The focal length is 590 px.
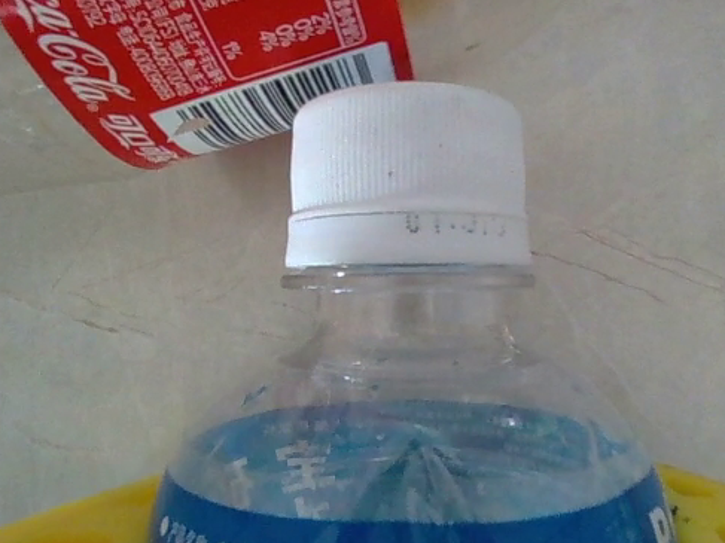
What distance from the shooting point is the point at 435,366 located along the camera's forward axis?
2.59 inches

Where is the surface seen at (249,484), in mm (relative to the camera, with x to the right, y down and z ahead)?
(-11, 21, 58)

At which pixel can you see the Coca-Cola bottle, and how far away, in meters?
(170,21), 0.070 meters

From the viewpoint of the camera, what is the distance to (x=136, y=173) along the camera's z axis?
12.6 cm

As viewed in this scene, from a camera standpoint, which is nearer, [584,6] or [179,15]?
[179,15]

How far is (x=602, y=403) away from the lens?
0.363 ft

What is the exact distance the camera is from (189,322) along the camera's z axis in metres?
0.12

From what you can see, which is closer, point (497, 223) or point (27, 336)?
point (497, 223)

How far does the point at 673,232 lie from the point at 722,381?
1.20 inches

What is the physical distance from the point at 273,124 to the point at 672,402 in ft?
0.30

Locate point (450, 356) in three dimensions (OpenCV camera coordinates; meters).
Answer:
(0.010, 0.010, 0.067)

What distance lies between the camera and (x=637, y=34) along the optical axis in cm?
11.2

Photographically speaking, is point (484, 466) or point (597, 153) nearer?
point (484, 466)

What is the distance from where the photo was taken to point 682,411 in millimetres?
109

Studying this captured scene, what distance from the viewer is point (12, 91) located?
0.260 ft

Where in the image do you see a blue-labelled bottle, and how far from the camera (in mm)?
[410,408], 61 mm

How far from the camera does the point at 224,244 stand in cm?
12.3

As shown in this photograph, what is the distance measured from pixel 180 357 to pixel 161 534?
0.06 m

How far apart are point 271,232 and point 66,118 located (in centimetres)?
4.8
